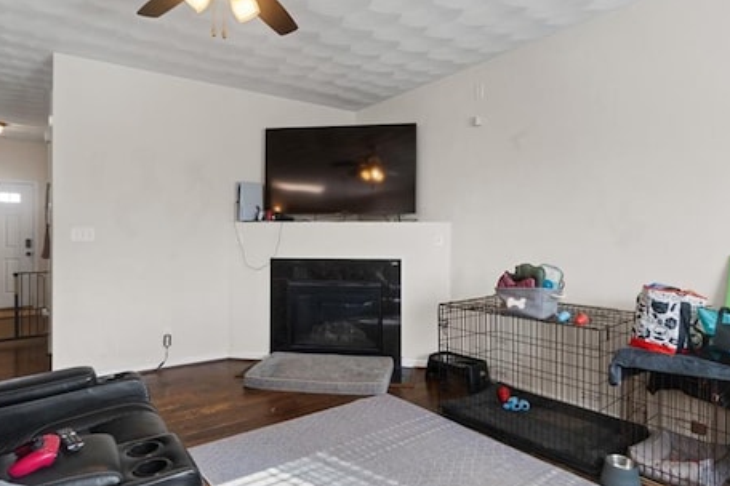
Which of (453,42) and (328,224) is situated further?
(328,224)

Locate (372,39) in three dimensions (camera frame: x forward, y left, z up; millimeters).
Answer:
(3283, -51, 1486)

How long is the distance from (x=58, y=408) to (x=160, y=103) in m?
2.89

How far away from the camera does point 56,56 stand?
3490mm

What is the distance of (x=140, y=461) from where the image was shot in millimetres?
1446

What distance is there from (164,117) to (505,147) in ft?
9.61

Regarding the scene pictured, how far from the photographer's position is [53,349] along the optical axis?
355 centimetres

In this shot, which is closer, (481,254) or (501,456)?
(501,456)

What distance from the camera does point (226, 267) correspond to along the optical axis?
436 centimetres

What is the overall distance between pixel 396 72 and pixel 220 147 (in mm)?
1784

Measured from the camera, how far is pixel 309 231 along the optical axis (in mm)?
4188

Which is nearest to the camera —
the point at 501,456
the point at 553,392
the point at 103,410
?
the point at 103,410

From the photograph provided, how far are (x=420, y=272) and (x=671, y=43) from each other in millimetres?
2366

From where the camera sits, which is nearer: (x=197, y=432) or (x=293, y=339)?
(x=197, y=432)

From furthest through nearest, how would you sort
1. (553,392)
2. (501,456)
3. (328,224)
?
(328,224) > (553,392) > (501,456)

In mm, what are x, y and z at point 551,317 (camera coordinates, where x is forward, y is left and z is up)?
(2726, -1113, -443)

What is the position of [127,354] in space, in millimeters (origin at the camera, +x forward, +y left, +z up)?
(3848, 2011, -938)

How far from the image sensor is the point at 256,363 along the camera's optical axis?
412 centimetres

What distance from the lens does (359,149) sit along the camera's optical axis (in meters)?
4.36

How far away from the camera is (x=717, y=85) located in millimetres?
2456

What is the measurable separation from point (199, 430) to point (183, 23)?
2.64m

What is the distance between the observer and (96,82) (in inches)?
144

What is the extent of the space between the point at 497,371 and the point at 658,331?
155 centimetres
